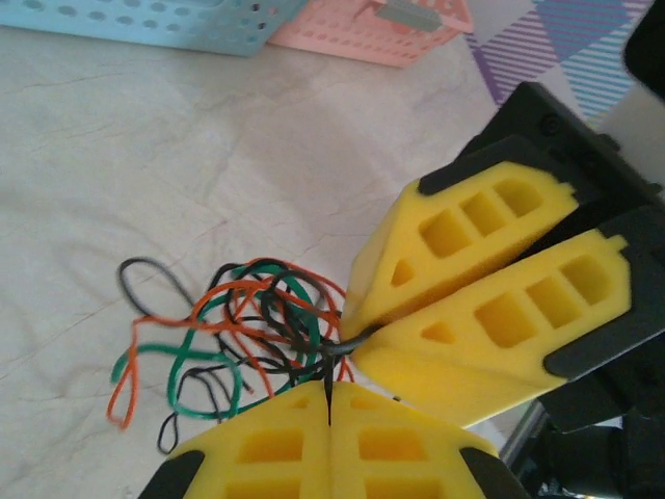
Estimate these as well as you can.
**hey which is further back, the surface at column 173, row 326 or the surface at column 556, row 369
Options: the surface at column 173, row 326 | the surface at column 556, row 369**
the surface at column 173, row 326

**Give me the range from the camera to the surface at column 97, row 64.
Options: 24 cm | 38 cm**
24 cm

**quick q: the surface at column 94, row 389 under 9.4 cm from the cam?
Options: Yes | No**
No

